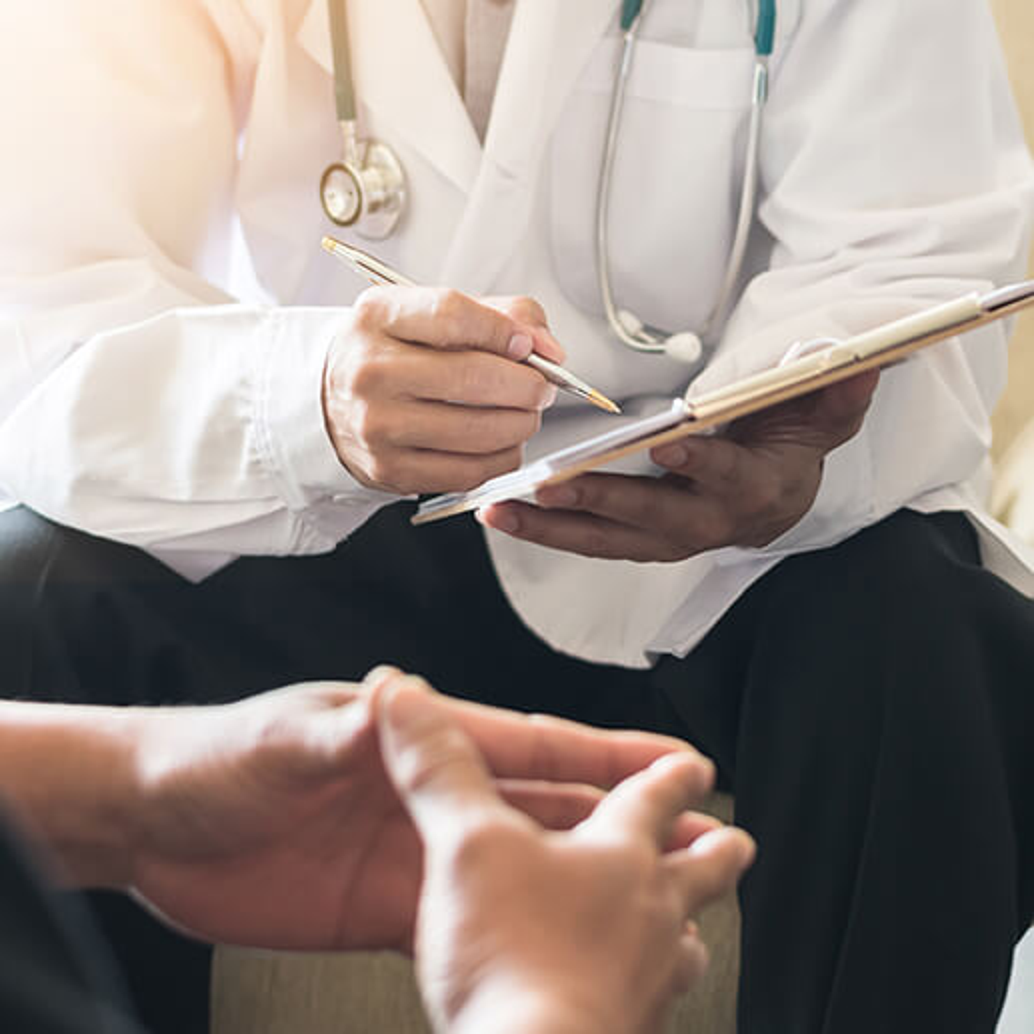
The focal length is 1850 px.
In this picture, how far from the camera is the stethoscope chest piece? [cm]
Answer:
83.7
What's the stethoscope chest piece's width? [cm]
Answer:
4.3
